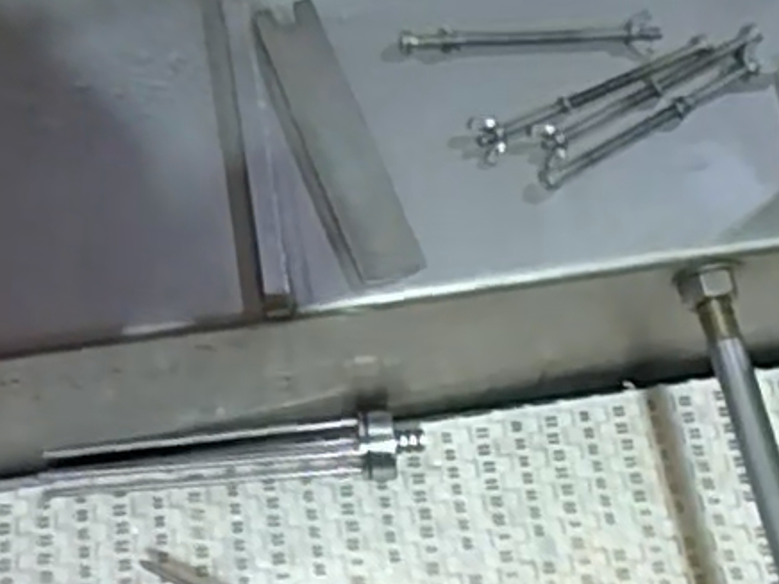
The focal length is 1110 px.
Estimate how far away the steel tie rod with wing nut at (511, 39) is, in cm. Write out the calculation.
Edges: (395, 48), (661, 31)
Physical size ~ 12.6 cm
Size in pixels = sqrt((661 - 395)**2 + (48 - 31)**2) = 267 px
Depth = focal length * physical size / size in pixels = 1110 * 12.6 / 267 = 52.4 cm
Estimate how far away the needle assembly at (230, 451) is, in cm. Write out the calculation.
Edges: (52, 458), (424, 441)
Physical size ~ 19.5 cm
Size in pixels = sqrt((424 - 52)**2 + (458 - 441)**2) = 372 px
Depth = focal length * physical size / size in pixels = 1110 * 19.5 / 372 = 58.2 cm
